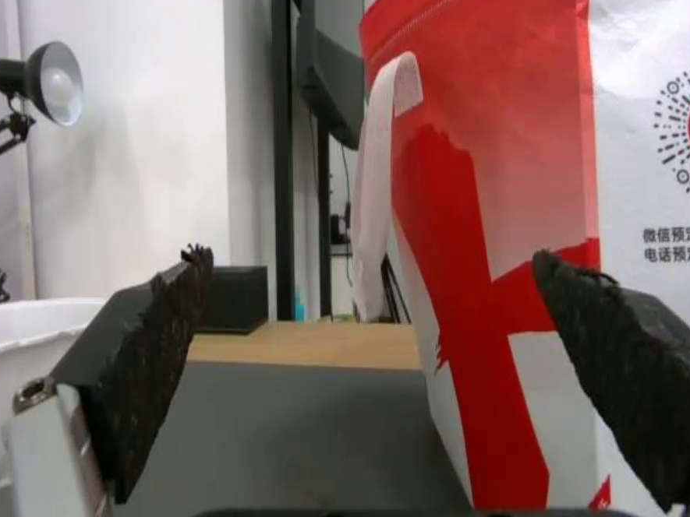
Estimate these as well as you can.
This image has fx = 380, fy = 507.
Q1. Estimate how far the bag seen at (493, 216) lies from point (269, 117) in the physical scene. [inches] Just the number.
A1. 39.9

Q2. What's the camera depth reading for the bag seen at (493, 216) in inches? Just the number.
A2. 7.4

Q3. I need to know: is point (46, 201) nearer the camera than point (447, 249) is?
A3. no

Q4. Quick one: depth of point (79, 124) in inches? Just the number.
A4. 36.9

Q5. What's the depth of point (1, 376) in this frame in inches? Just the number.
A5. 12.8

